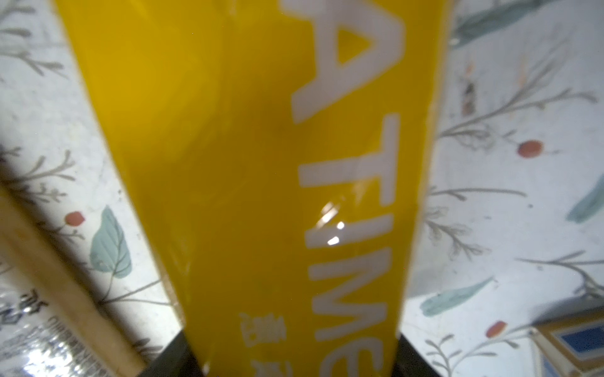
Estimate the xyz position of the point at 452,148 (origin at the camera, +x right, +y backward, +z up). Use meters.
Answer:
(0.053, -0.070, 0.011)

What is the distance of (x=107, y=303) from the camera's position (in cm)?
9.9

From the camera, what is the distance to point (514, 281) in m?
0.09

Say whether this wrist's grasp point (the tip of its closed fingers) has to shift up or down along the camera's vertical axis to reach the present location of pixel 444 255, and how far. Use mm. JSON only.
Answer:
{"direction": "up", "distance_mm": 23}

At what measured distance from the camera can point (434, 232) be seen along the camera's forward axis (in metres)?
0.08

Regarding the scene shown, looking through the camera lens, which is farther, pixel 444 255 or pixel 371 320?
pixel 444 255

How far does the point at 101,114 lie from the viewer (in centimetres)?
6.5

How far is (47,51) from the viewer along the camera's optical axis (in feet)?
0.20

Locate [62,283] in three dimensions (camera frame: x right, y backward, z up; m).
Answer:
(-0.090, -0.083, -0.037)

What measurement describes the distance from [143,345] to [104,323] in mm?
26

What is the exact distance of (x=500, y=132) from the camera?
6.8 centimetres

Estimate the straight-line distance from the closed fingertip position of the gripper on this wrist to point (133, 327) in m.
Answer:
0.08

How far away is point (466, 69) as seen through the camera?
0.06 metres

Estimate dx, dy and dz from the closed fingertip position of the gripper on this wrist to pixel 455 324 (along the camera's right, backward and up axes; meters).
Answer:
(0.080, -0.007, -0.013)

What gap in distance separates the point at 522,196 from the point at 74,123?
0.15 meters

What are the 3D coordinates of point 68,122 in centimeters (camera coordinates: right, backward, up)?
(-7.2, -6.8, 1.9)

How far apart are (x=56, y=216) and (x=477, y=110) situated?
0.15 meters

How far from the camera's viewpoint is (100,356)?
9.1cm

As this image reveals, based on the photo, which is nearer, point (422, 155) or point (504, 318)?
point (422, 155)

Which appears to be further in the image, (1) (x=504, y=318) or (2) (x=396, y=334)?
(1) (x=504, y=318)

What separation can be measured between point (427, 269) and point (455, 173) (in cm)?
4.0

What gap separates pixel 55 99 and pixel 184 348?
0.269ft

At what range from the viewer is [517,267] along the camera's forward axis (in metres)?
0.09

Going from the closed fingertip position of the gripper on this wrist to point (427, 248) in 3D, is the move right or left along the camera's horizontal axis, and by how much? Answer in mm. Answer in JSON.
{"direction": "right", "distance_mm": 56}
